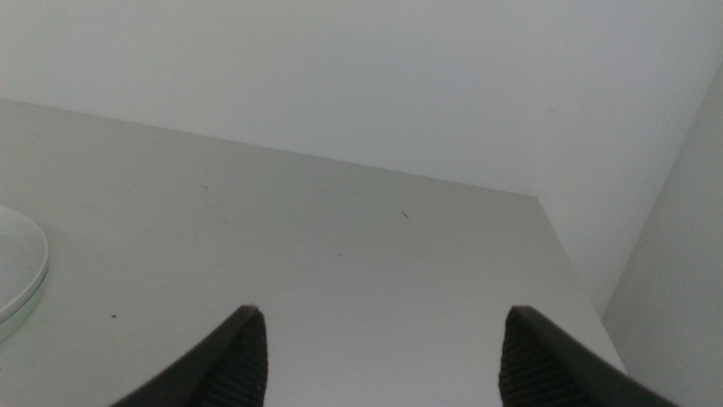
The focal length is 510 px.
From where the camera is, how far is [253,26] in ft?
1.913

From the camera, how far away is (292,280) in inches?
15.60

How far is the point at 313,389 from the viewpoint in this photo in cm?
29.9

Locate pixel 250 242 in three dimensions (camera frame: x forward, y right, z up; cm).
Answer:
(43.7, -8.9, -3.1)

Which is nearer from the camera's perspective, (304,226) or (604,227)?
(304,226)

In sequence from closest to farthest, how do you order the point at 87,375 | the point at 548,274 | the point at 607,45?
the point at 87,375 → the point at 548,274 → the point at 607,45

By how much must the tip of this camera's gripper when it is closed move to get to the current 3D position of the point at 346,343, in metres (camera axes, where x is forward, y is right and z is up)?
(0.220, -0.012, -0.059)

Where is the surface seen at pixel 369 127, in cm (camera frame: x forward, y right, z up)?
(62.0, 2.0, 9.6)

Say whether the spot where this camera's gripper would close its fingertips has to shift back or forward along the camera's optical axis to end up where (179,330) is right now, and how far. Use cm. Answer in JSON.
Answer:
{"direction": "forward", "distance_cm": 20.7}

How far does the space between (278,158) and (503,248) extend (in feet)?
0.922

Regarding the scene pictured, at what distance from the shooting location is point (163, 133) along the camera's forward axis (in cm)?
63.1

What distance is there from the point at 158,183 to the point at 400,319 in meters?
0.285

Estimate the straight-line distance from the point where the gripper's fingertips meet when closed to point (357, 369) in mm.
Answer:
213

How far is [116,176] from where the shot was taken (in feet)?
1.674

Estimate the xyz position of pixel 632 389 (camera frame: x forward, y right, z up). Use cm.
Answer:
(8.1, 4.4, -2.9)

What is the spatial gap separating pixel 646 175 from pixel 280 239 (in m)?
0.447

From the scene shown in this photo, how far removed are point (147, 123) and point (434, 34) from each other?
372mm

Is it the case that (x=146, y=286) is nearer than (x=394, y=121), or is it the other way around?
(x=146, y=286)

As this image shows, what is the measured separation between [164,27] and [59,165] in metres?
0.200

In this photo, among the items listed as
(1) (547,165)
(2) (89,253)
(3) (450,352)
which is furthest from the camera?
(1) (547,165)

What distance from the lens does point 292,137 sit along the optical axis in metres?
0.639

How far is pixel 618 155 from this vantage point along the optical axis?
0.602 m

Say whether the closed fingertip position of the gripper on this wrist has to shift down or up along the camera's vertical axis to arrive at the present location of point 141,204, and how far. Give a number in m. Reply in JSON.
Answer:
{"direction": "up", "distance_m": 0.034}

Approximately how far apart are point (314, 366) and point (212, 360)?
239mm

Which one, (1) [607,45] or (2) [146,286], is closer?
(2) [146,286]

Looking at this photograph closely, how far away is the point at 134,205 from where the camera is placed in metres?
0.464

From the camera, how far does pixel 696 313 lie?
51.2 centimetres
